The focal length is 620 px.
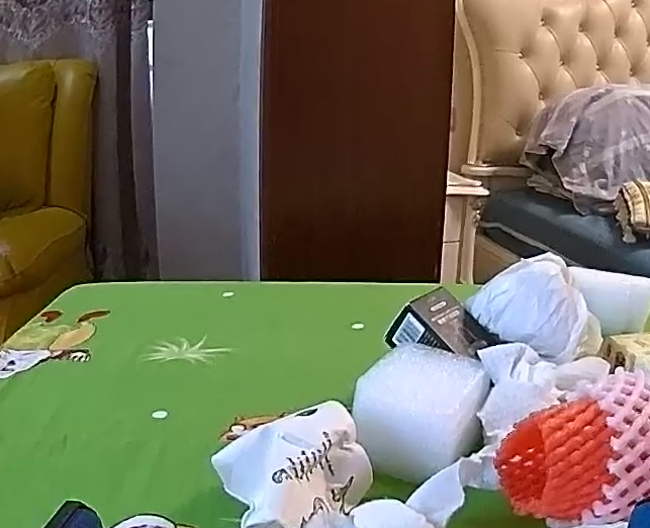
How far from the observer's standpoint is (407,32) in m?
0.856

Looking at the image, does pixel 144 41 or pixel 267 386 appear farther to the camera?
pixel 144 41

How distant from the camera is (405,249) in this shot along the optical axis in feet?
3.096

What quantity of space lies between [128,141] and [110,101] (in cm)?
13.4

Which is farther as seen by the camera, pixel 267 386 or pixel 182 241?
pixel 182 241

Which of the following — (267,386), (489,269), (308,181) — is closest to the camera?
(267,386)

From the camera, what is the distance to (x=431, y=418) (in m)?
0.312

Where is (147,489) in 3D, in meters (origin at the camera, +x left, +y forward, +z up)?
(0.101, 0.321, -0.122)

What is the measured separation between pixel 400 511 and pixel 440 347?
135 millimetres

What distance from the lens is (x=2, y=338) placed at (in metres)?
0.985

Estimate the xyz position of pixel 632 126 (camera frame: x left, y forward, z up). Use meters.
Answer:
(-0.903, 1.672, 0.429)

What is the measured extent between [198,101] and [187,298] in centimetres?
114.3

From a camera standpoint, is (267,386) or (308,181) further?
(308,181)

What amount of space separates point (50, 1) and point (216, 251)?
3.112 ft

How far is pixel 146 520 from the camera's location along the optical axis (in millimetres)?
295

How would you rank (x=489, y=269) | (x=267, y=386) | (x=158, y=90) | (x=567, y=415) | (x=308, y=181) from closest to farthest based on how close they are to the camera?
(x=567, y=415) → (x=267, y=386) → (x=308, y=181) → (x=158, y=90) → (x=489, y=269)

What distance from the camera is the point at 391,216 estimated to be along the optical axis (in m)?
0.926

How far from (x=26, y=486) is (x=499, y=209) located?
6.093ft

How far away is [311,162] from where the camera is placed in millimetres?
886

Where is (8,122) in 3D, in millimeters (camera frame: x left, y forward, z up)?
(827, 1459, 384)

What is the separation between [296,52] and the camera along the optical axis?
33.07 inches

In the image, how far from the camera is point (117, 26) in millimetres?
1690

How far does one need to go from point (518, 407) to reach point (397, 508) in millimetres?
99
